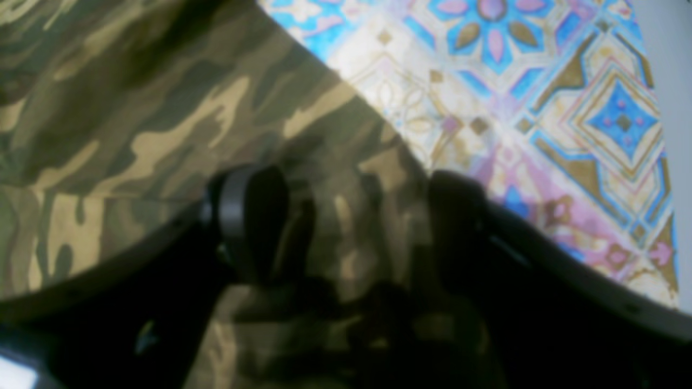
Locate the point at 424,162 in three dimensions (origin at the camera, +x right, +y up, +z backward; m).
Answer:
(0.037, 0.015, -0.140)

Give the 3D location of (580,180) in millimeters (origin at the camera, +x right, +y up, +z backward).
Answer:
(112, 7, -140)

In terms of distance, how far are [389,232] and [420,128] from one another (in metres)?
0.057

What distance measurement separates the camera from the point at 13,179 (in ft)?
0.394

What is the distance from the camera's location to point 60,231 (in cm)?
11.8

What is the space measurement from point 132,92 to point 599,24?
0.226 metres

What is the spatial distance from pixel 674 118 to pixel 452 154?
11.4 cm

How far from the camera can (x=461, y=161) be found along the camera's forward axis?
0.463ft

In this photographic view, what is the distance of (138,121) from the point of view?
12.6 cm

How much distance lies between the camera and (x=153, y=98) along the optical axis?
128mm

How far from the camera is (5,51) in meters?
0.129

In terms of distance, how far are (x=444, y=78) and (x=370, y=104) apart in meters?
0.040

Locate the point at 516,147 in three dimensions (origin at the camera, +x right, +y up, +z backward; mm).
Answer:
(81, 23, -142)

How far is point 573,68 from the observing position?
14.6 cm

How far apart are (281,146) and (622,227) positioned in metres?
0.162

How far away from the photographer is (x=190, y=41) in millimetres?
129

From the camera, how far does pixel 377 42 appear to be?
0.483 ft

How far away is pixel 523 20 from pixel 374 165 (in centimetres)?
11.3
